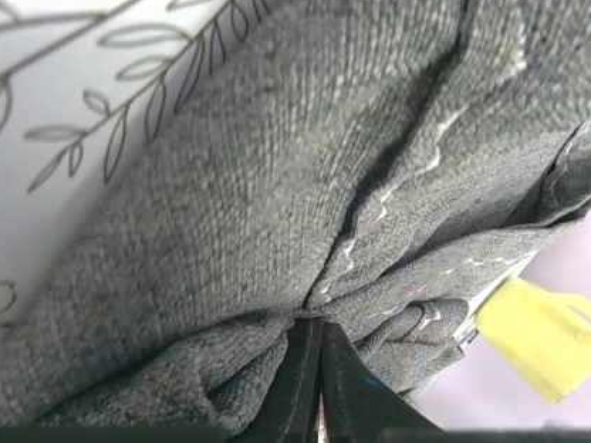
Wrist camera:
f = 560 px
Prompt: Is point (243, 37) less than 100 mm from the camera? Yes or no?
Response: Yes

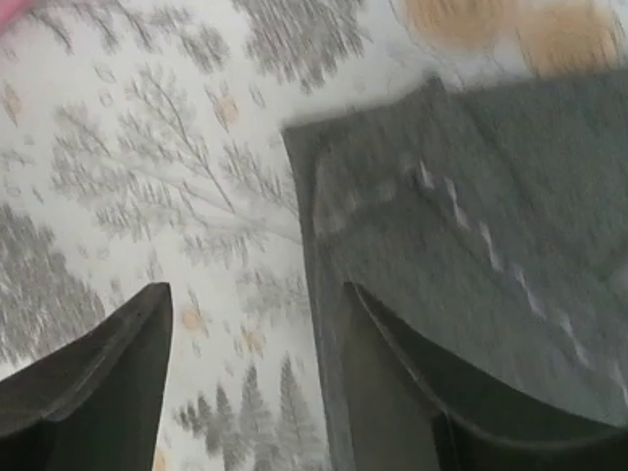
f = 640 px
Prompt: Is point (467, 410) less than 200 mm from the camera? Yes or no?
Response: Yes

